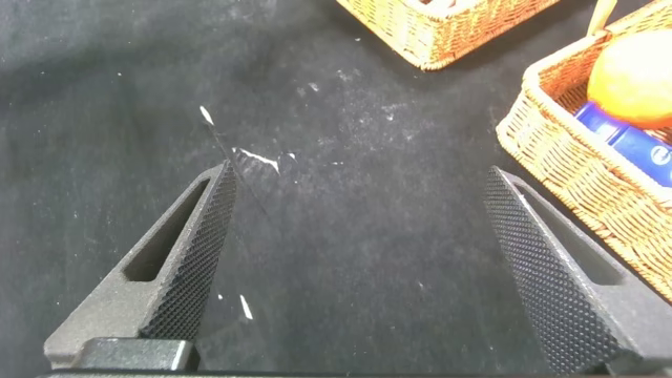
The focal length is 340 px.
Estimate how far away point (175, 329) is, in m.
0.086
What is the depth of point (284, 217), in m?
0.299
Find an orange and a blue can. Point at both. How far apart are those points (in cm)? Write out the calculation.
Orange: at (631, 75), depth ≈ 25.3 cm
Blue can: at (647, 151), depth ≈ 24.0 cm
Gap in the image plane ≈ 5.9 cm
Depth gap = 25.3 − 24.0 = 1.3 cm
Total distance = √(gap in the image plane² + depth gap²) = √(5.9² + 1.3²) = 6.0 cm
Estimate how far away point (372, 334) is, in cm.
24.7
